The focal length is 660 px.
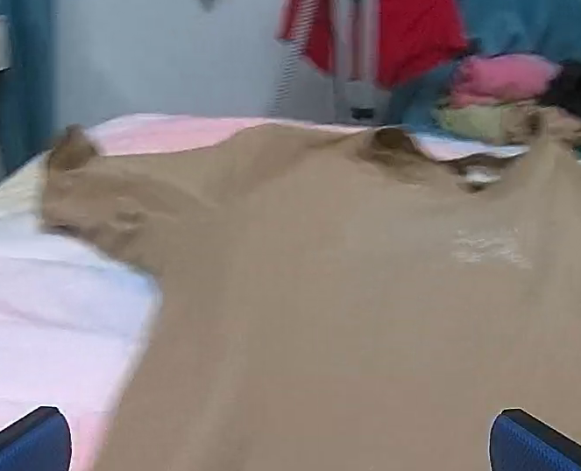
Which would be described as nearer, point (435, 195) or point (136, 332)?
point (136, 332)

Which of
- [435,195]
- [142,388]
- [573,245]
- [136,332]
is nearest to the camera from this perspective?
[142,388]

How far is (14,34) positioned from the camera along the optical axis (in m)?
1.742

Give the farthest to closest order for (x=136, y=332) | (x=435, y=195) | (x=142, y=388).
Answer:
(x=435, y=195) > (x=136, y=332) > (x=142, y=388)

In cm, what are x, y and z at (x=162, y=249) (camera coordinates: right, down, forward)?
(-8.5, 0.9, 43.0)

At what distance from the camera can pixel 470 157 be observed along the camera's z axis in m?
0.625

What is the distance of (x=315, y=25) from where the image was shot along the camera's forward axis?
141.0 centimetres

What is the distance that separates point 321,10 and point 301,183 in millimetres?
928

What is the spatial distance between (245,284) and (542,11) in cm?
148.9

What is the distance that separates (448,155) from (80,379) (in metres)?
0.465

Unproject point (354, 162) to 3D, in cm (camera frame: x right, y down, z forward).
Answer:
(6.0, -6.9, 61.3)

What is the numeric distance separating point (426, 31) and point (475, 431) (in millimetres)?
1234

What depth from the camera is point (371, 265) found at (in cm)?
43.7

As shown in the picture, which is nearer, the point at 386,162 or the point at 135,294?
the point at 135,294

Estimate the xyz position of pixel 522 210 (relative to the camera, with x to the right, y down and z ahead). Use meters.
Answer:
(0.186, -0.021, 0.504)

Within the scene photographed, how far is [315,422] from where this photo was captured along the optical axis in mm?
289

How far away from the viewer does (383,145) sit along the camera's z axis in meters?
0.626

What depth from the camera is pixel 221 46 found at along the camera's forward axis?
69.87 inches

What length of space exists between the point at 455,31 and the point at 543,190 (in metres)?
0.942

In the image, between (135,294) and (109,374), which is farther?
(135,294)

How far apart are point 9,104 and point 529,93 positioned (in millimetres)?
1445

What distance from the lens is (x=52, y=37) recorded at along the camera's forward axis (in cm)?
177.8

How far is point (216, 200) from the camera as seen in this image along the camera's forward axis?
520 millimetres
